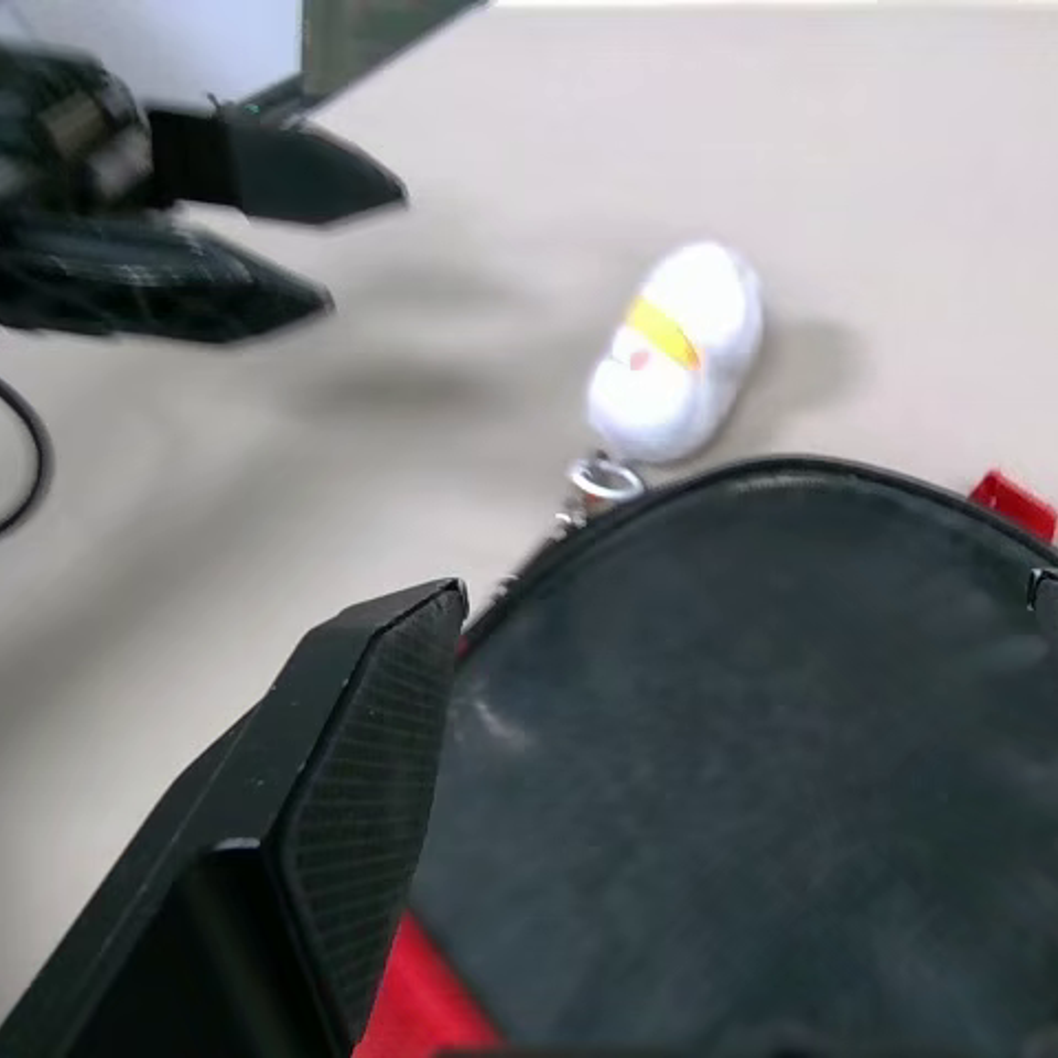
Query: Check the length of the small white plush charm seen at x=673, y=369. Use centimeters. A rough figure will do.
Result: 8 cm
Query: Looking at the picture, what's the actual width of the small white plush charm seen at x=673, y=369? Use centimeters. A rough figure will do.
Result: 5 cm
Query: How far from the camera would you say the small white plush charm seen at x=673, y=369 is? Use centimeters. A rough figure will do.
Result: 28 cm
